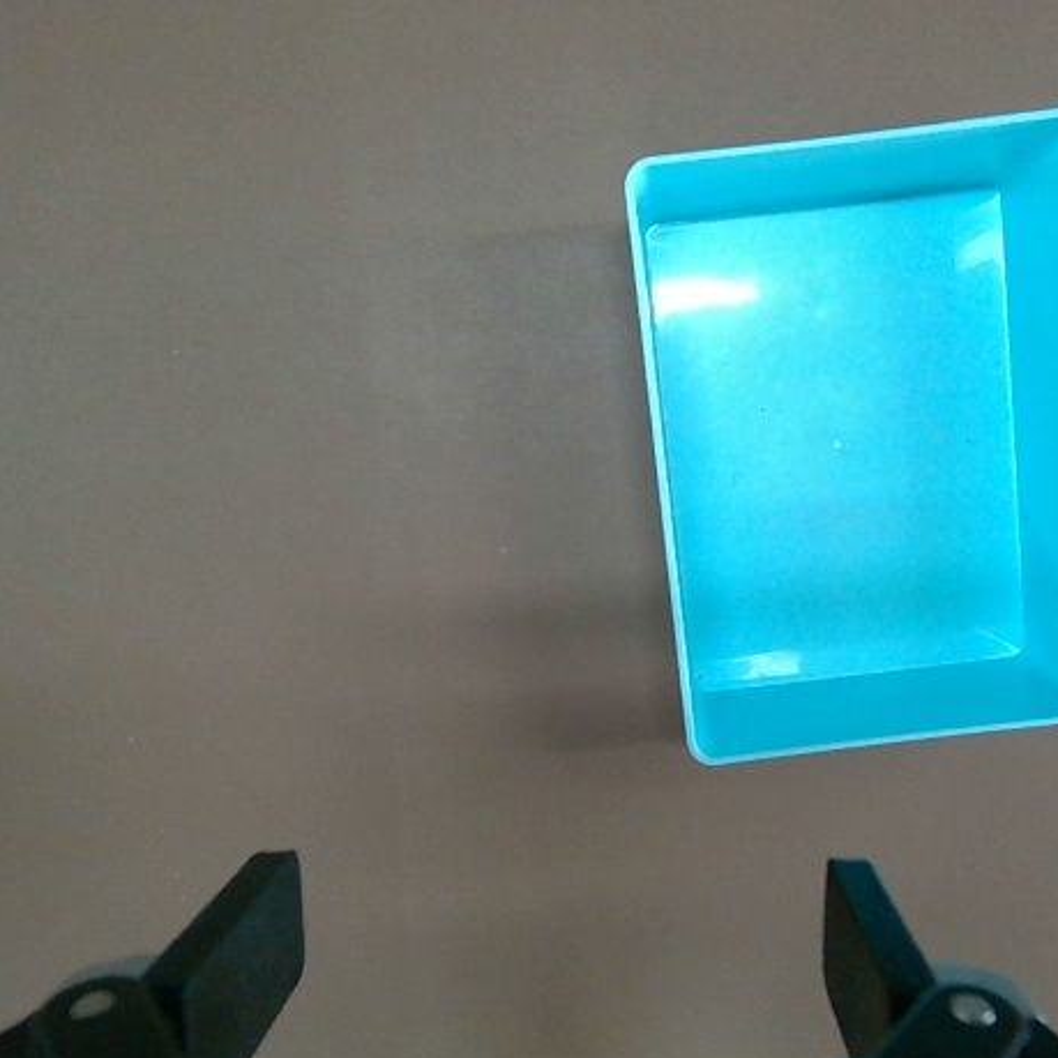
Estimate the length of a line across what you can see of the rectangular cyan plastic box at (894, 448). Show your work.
Real size: about 31.6 cm
Edge pixels: (860, 136), (927, 736)
Size in the image = sqrt((927 - 860)^2 + (736 - 136)^2) = 604 px
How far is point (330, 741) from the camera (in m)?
0.586
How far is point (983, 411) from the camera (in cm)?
55.4
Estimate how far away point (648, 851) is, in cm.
59.7
